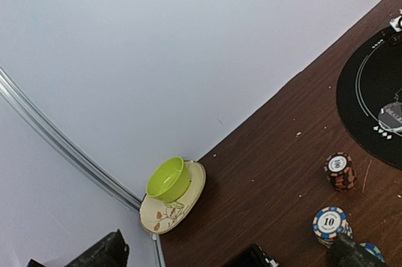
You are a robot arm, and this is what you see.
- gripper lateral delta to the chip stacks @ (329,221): right 11.7 cm
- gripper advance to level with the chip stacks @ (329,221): 11.8 cm
